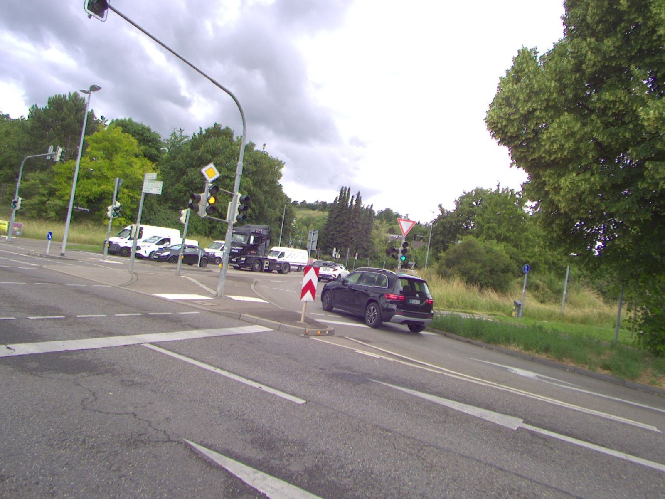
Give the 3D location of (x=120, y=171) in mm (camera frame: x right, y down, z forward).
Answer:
(-23825, -8335, 46486)

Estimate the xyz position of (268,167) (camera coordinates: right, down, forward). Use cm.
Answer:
(-924, -1136, 5997)

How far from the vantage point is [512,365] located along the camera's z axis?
8945 millimetres

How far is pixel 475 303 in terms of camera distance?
75.4 ft

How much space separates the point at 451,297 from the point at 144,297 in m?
16.9

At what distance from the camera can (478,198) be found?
145 feet

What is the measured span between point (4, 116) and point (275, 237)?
1592 inches

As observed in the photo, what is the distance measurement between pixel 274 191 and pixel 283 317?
183 feet

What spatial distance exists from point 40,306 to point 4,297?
3.85 feet

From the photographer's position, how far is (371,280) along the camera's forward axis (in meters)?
13.0

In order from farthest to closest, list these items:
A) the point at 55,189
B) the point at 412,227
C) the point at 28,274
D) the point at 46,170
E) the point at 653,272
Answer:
the point at 46,170 → the point at 55,189 → the point at 412,227 → the point at 28,274 → the point at 653,272

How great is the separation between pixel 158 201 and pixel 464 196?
40.0 meters

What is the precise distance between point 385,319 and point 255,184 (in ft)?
178

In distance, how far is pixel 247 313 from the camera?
935cm

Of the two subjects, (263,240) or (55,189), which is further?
(55,189)

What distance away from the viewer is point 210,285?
15.9m

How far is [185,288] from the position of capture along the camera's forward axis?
13729mm

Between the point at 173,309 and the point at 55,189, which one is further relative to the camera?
the point at 55,189

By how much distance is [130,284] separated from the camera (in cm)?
1277

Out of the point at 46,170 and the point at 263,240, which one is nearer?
the point at 263,240

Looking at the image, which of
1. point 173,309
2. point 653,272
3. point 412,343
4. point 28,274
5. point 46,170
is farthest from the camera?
point 46,170

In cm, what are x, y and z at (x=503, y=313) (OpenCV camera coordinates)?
(948, 344, 2255)

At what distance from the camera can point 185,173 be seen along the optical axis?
6151 centimetres
